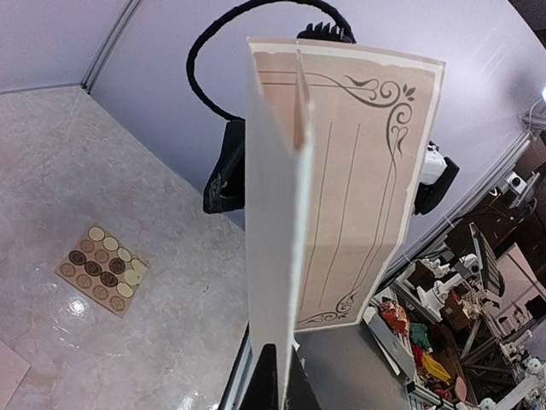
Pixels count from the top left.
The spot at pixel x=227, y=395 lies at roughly 37.1 centimetres from the camera.
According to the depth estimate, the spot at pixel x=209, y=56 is 67.4 centimetres from the camera.
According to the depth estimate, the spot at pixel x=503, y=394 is 220.8 centimetres from the camera.
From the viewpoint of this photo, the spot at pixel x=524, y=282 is 308.3 centimetres away.
